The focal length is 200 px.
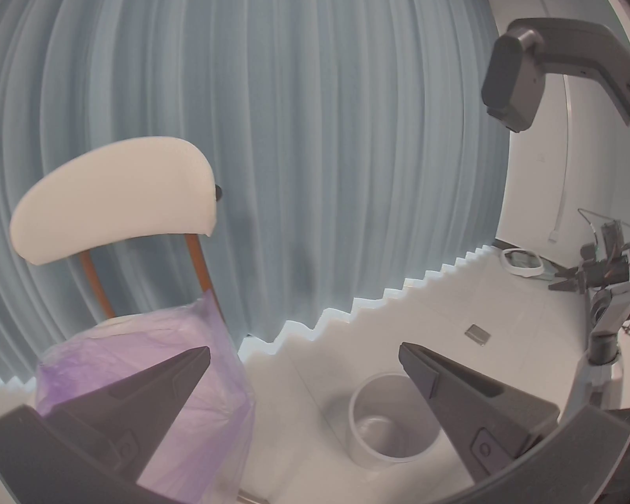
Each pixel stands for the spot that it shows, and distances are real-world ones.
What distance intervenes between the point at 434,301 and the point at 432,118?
954mm

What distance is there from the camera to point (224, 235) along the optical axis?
59.4 centimetres

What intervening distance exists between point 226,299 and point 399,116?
0.968 metres

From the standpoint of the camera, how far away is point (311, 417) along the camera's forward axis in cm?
55.1

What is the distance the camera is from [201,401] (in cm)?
20.2

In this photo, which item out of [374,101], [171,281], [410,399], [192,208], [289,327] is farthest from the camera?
[289,327]

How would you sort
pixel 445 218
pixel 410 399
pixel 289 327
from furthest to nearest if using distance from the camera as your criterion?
pixel 445 218
pixel 289 327
pixel 410 399

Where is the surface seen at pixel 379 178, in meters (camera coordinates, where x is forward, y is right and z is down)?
(0.804, 0.273, -0.303)

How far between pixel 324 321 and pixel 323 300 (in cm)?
13.2

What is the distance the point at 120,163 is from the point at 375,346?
3.290 ft

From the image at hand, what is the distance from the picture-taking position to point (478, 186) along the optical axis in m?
1.175

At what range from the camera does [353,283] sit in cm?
88.3

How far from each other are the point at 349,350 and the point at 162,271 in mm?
759

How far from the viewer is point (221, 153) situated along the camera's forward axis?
0.485 m

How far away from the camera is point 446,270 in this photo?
1335 millimetres

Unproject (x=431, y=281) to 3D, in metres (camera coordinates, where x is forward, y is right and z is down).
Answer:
(1.238, 0.766, 0.194)

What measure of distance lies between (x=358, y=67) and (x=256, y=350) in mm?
1153

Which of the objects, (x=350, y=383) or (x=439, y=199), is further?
(x=439, y=199)

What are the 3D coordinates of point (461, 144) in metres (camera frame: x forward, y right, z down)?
(0.929, 0.843, -0.601)

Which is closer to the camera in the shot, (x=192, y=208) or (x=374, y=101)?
(x=192, y=208)

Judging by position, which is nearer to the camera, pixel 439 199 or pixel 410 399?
pixel 410 399

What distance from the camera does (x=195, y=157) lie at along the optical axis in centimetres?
26.5

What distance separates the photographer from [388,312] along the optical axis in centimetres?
100.4
